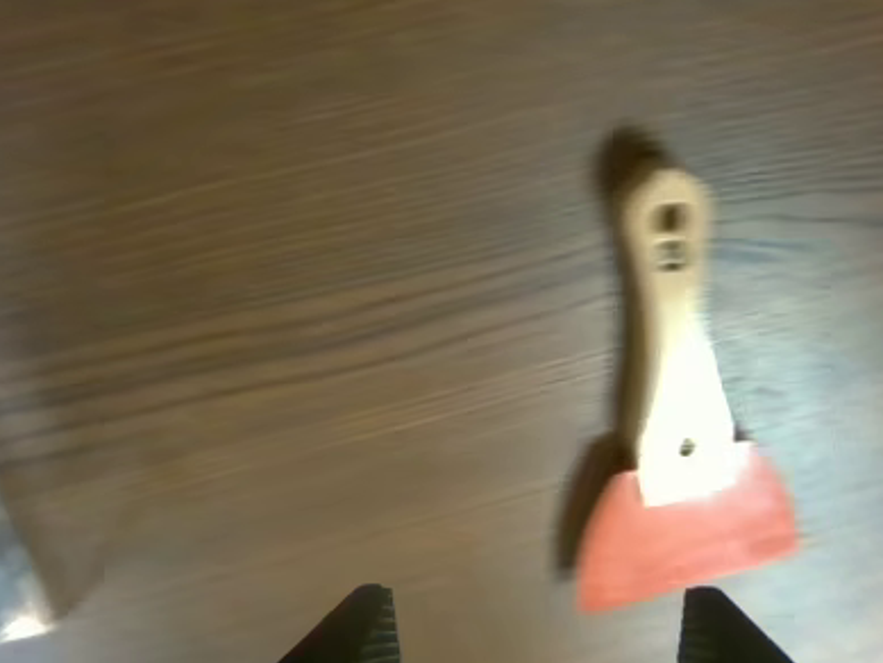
What left-right shift would put the TCP in line with the wooden handle seen at [679, 434] (cm)?
=> 5.2 centimeters to the right
Tell me the along-axis distance from the gripper's tips to the wooden handle seen at [679, 434]. Report lengths in cm.
=> ~16.0 centimeters
